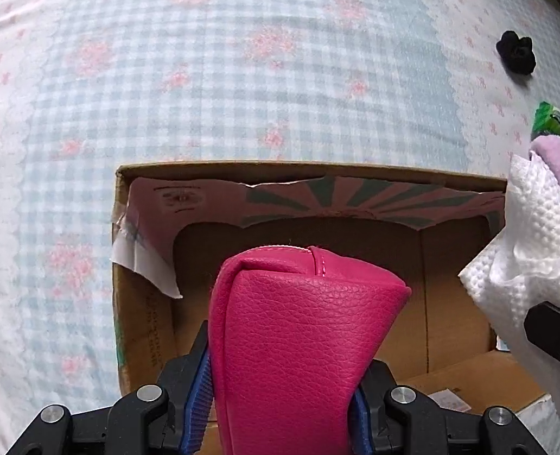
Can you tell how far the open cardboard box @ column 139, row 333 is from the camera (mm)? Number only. 156
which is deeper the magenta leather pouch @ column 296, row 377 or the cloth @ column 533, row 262 cloth
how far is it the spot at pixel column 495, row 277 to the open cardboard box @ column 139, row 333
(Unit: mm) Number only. 174
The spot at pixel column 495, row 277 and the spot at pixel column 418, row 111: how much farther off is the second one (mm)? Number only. 176
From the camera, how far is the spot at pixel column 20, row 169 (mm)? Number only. 229
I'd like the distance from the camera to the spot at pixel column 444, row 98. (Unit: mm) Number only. 310
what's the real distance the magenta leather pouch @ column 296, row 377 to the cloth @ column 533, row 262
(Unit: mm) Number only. 109
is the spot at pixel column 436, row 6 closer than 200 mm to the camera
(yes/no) No.
